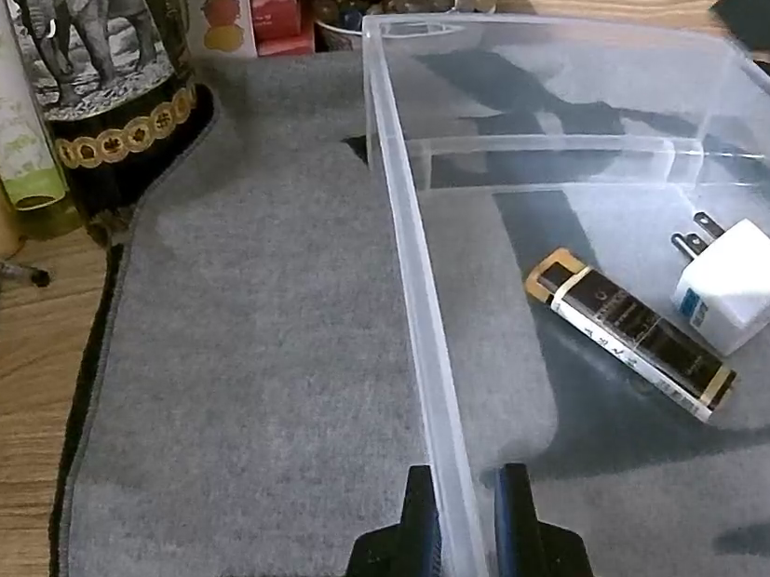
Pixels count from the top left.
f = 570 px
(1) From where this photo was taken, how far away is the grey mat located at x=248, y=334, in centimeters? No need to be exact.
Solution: 19 centimeters
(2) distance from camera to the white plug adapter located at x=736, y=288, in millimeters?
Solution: 175 millimeters
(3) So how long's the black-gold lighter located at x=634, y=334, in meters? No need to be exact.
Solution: 0.08 meters
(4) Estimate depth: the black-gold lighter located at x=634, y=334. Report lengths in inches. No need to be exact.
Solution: 7 inches
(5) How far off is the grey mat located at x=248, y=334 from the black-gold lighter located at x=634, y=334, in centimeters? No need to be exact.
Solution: 13 centimeters
